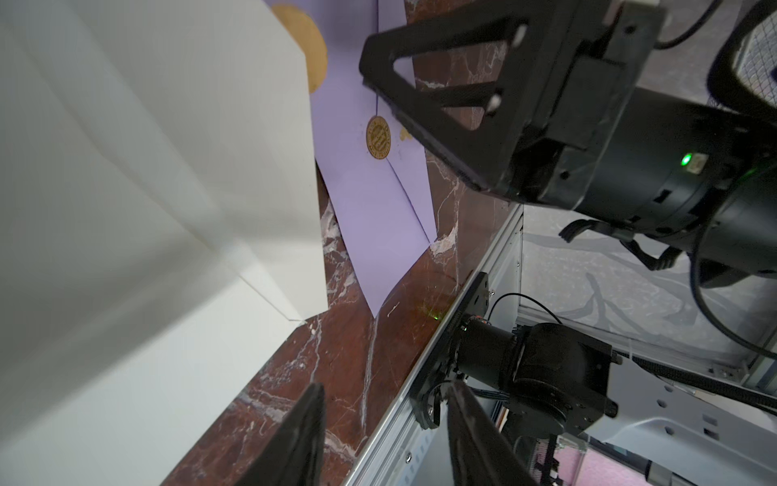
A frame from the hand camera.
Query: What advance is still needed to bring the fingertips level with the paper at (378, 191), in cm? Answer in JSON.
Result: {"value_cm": 12.8}
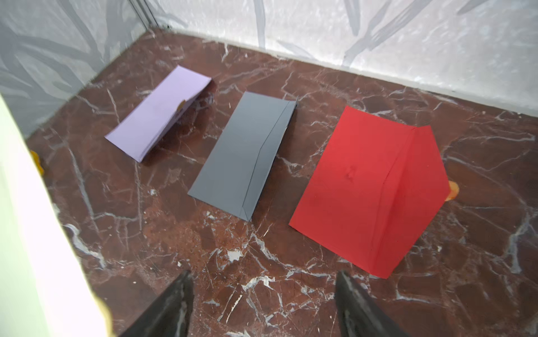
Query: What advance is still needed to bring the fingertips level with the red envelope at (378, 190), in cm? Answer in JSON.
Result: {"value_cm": 16.5}
